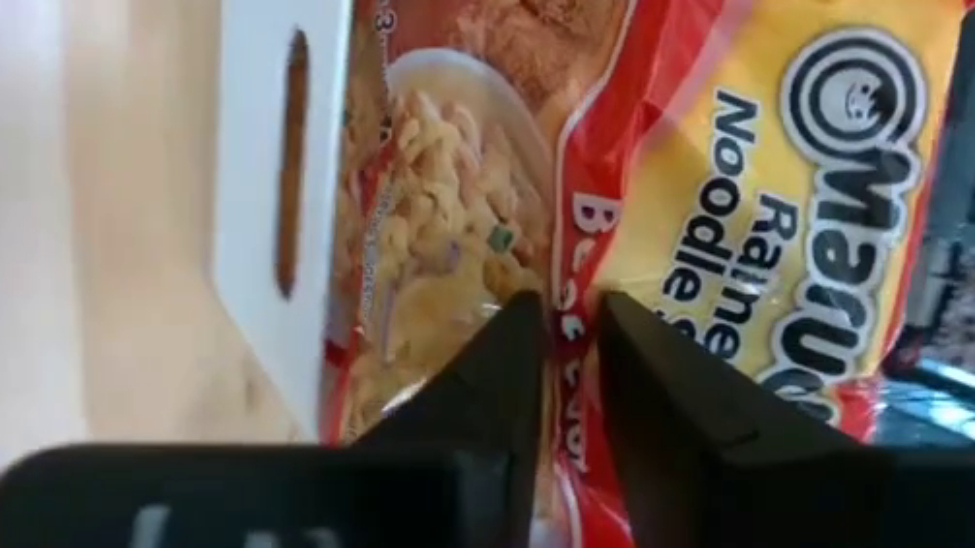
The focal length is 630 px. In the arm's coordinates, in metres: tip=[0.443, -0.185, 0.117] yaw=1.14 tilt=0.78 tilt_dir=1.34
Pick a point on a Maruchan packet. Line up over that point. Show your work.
Maruchan packet: at (661, 192)
Going straight down, the gripper lands at: (272, 209)
Error right in the picture ≈ 0.009 m
Error up in the picture ≈ 0.023 m
Picture right, in the arm's axes = (cos(yaw), sin(yaw)) = (cos(1.14), sin(1.14)) = (0.418, 0.909)
Picture up, in the arm's axes = (-sin(yaw), cos(yaw)) = (-0.909, 0.418)
Move = error right · picture right + error up · picture up = 0.009 · (0.418, 0.909) + 0.023 · (-0.909, 0.418) = (-0.017, 0.018) m
New position = tip + move = (0.443, -0.185) + (-0.017, 0.018) = (0.426, -0.167) m
Distance to move = √((-0.017)² + 0.018²) = 0.025 m
Lined up before the move (within 0.02 m)? 0.025 ≥ 0.02, so no
